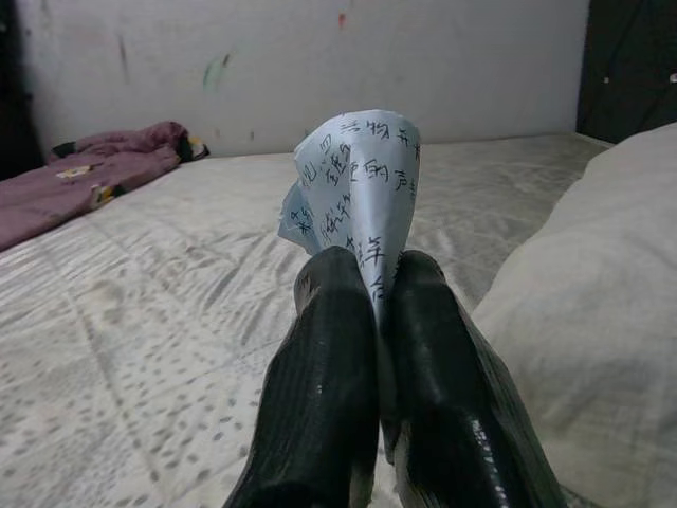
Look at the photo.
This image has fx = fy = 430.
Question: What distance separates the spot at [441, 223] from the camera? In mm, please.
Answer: It's about 641 millimeters away.

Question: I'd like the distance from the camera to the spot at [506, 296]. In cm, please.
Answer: I'd estimate 24.2 centimeters.

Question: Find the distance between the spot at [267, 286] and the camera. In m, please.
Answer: It's 0.492 meters away.

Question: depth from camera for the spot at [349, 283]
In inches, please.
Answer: 2.9 inches.

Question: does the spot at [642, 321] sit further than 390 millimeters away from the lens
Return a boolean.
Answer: False

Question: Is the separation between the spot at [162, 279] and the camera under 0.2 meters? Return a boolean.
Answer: False

